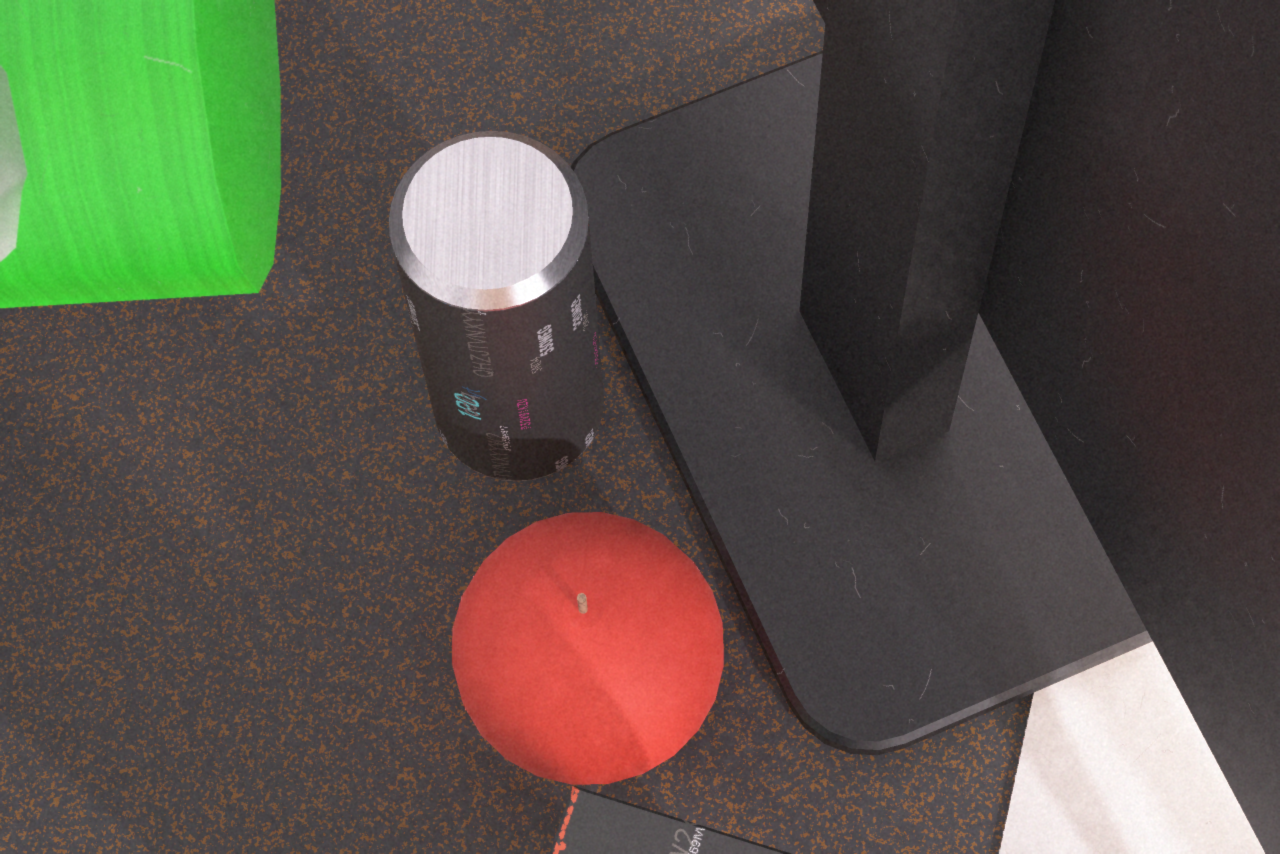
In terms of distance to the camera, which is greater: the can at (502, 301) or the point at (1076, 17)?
the can at (502, 301)
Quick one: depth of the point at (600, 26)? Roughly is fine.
85 cm
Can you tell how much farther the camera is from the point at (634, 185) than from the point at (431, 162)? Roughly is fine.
13 cm
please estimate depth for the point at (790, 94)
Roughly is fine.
83 cm
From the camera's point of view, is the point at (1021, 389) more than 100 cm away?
no
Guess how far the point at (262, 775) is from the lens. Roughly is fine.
76 cm
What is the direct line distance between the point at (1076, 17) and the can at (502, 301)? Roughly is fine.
19 cm
